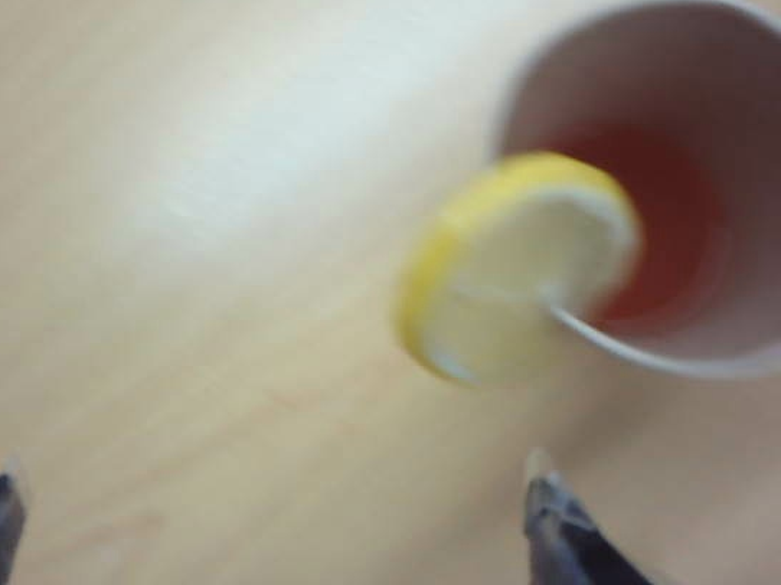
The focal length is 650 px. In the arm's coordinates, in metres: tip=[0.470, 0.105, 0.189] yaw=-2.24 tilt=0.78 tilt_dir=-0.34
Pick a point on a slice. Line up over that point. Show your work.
Slice: pixel (515, 265)
Going straight down, the gripper lands at: (420, 439)
Offset right in the image ≈ 0.035 m
Offset up in the image ≈ 0.039 m
Image right, in the arm's axes = (cos(yaw), sin(yaw)) = (cos(-2.24), sin(-2.24)) = (-0.620, -0.784)
Image up, in the arm's axes = (-sin(yaw), cos(yaw)) = (0.784, -0.620)
Move = offset right × image right + offset up × image up = 0.035 × (-0.620, -0.784) + 0.039 × (0.784, -0.620) = (0.009, -0.052) m
Goal = tip + move = (0.470, 0.105) + (0.009, -0.052) = (0.479, 0.053) m
Distance to move = √(0.009² + (-0.052)²) = 0.053 m
Lined up before the move (within 0.02 m)? 0.053 ≥ 0.02, so no
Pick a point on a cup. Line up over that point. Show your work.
Cup: pixel (666, 182)
Going straight down, the gripper lands at: (420, 439)
Offset right in the image ≈ 0.076 m
Offset up in the image ≈ 0.078 m
Image right, in the arm's axes = (cos(yaw), sin(yaw)) = (cos(-2.24), sin(-2.24)) = (-0.620, -0.784)
Image up, in the arm's axes = (-sin(yaw), cos(yaw)) = (0.784, -0.620)
Move = offset right × image right + offset up × image up = 0.076 × (-0.620, -0.784) + 0.078 × (0.784, -0.620) = (0.014, -0.108) m
Goal = tip + move = (0.470, 0.105) + (0.014, -0.108) = (0.484, -0.003) m
Distance to move = √(0.014² + (-0.108)²) = 0.109 m
Lined up before the move (within 0.02 m)? 0.109 ≥ 0.02, so no
